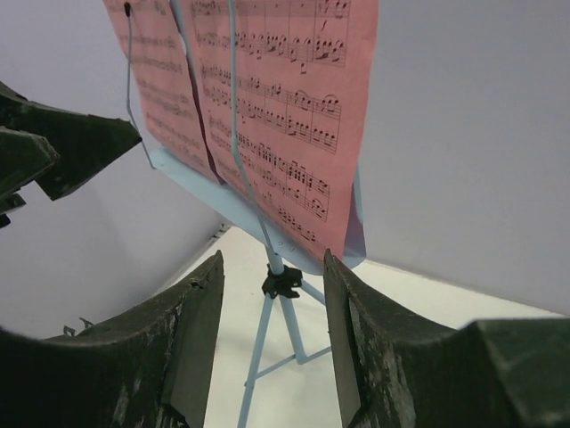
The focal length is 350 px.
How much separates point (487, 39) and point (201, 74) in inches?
16.25

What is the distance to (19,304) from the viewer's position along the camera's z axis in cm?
67.3

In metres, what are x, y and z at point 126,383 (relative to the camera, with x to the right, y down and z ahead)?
(-0.027, 0.028, 0.058)

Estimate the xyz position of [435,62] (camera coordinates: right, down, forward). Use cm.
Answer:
(22.6, -23.3, 52.8)

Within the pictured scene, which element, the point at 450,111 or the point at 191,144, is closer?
the point at 191,144

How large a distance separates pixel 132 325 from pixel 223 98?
229 millimetres

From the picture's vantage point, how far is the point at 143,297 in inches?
36.24

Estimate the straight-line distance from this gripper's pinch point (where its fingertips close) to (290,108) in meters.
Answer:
0.095

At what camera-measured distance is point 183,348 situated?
0.088 m

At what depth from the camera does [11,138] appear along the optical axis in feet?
0.430

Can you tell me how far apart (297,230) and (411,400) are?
0.592 feet

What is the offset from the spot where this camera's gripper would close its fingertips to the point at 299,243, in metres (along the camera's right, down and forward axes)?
(0.015, 0.000, 0.098)

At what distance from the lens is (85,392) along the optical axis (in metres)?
0.052

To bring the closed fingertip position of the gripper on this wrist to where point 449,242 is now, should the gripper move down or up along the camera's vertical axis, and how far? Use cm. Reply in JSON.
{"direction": "down", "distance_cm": 3.6}

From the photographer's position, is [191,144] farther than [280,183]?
Yes

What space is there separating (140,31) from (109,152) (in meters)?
0.222

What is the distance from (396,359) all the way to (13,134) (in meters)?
0.154

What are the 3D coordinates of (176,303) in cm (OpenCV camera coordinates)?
(-2.9, 2.3, 9.2)

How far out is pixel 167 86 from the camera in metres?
0.371

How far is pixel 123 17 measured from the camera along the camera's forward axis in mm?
389

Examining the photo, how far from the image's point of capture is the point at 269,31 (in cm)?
19.6

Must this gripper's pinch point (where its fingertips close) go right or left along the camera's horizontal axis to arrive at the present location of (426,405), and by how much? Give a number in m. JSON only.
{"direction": "right", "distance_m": 0.026}

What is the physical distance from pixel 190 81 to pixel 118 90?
54.3 cm

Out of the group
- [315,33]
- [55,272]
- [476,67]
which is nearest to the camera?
[315,33]

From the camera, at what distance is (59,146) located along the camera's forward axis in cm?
21.6

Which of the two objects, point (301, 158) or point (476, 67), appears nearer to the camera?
point (301, 158)

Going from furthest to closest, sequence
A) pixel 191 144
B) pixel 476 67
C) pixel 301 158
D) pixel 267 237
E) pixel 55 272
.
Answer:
pixel 55 272
pixel 476 67
pixel 191 144
pixel 267 237
pixel 301 158
